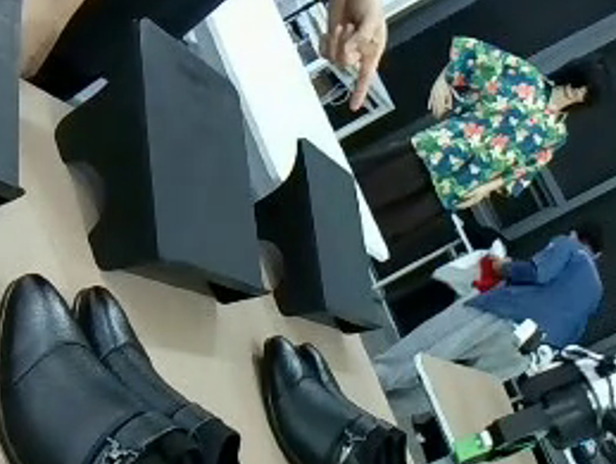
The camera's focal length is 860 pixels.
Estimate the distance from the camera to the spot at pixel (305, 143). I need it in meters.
1.19
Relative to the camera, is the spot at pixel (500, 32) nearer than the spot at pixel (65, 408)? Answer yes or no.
No
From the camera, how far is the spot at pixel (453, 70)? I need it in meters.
3.47
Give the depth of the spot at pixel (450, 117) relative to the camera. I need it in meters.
3.55
